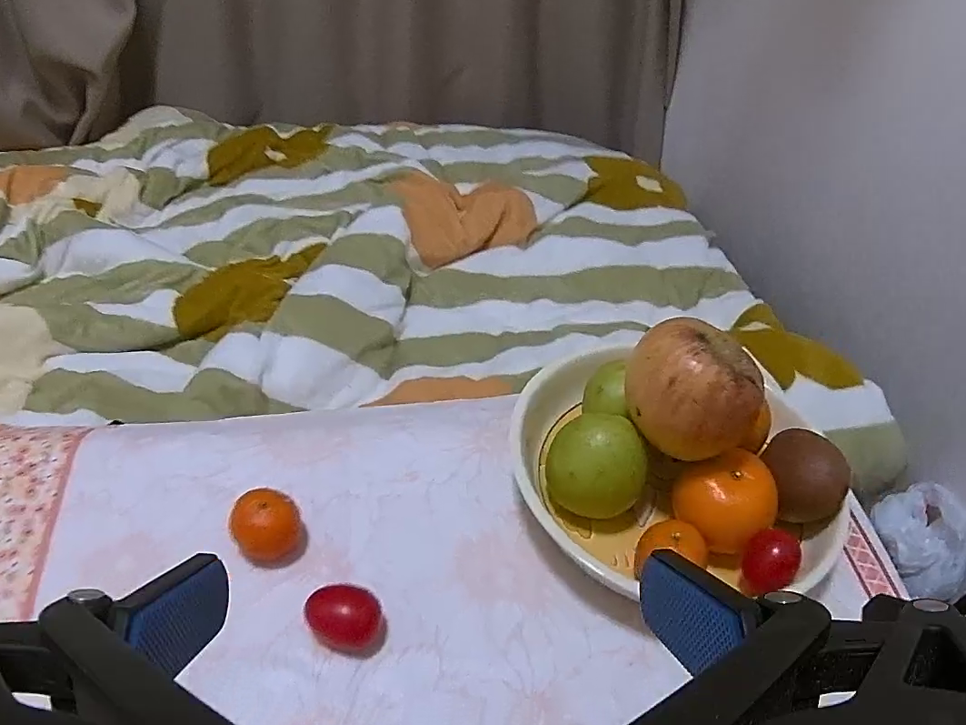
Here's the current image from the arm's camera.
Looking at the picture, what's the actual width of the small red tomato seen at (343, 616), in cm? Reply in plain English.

The physical width of the small red tomato seen at (343, 616) comes out to 3.4 cm.

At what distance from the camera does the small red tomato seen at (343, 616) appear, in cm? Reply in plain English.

The range from the camera to the small red tomato seen at (343, 616) is 28.8 cm.

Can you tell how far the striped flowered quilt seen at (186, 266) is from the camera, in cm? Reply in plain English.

In camera coordinates, the striped flowered quilt has a depth of 83.5 cm.

